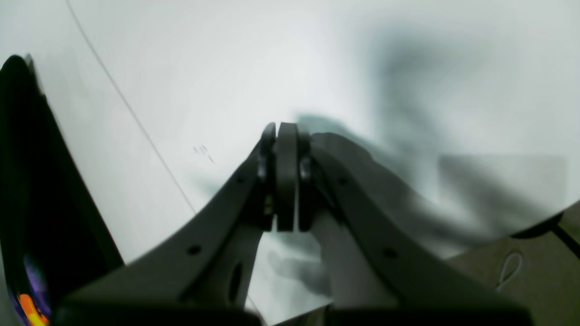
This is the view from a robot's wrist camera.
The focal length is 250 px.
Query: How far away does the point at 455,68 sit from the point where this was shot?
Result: I'd estimate 10.2 cm.
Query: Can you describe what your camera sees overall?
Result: My dark gripper is pointing over a smooth, pale surface with soft shadows across it. A black item with a colourful patch lies along the left side, and a brownish area shows beyond the surface at the lower right.
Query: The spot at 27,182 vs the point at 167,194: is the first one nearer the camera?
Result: no
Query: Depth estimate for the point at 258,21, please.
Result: Estimated at 12.7 cm.
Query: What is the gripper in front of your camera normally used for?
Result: It is used for grasping and moving objects.
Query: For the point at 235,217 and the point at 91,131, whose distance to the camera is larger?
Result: It's the point at 91,131.
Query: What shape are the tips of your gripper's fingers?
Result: They are narrow and blunt, with squared-off ends.
